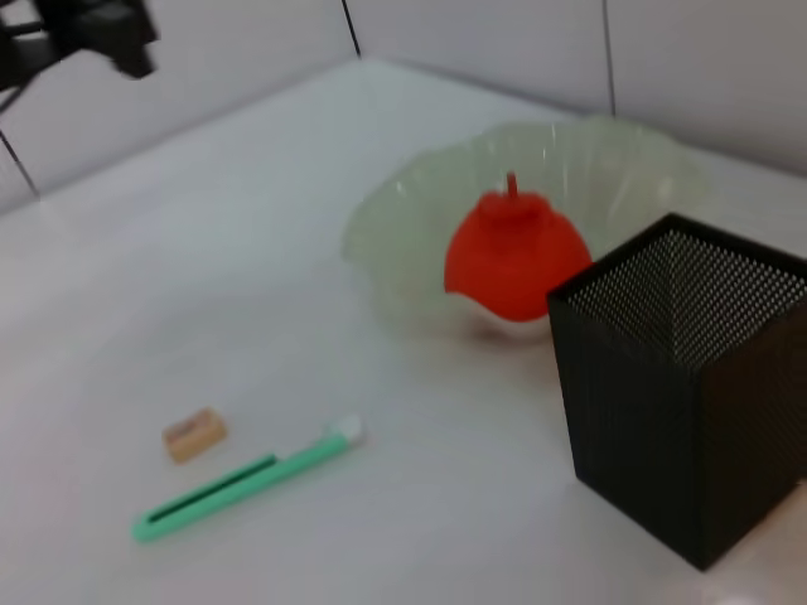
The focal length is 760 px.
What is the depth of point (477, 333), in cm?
45.4
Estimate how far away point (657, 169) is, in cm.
48.4
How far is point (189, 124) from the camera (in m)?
0.874
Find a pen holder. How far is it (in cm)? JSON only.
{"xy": [681, 392], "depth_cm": 25.4}
